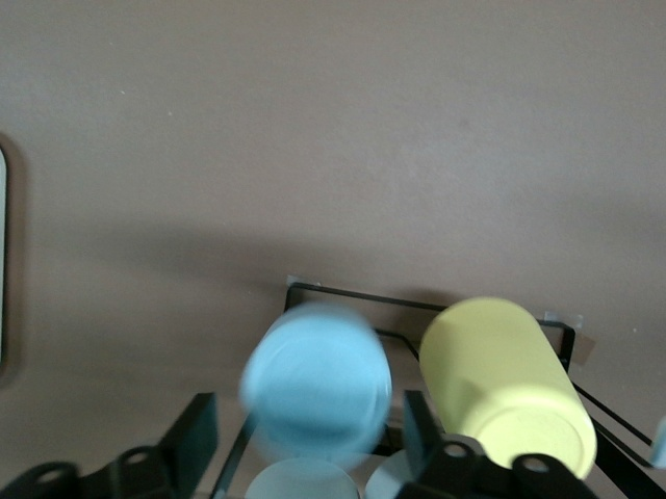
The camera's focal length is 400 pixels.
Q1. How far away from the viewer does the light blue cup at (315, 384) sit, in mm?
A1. 189

